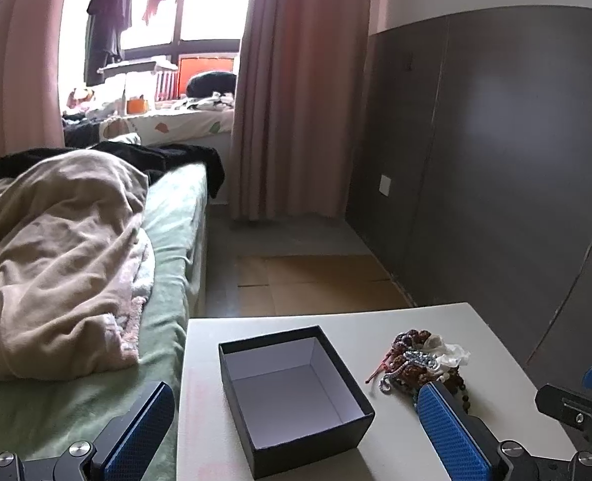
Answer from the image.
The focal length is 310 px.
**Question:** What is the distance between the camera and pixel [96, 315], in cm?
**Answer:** It's roughly 30.4 cm from the lens.

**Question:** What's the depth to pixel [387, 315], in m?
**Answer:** Pixel [387, 315] sits about 0.417 m away.

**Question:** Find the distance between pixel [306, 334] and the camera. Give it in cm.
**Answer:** Around 29.8 cm.

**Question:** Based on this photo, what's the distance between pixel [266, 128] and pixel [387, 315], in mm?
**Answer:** My estimate is 1318 mm.

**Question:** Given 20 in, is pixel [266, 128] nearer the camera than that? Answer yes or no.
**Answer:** no

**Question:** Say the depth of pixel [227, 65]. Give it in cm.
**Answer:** Roughly 206.4 cm from the viewpoint.

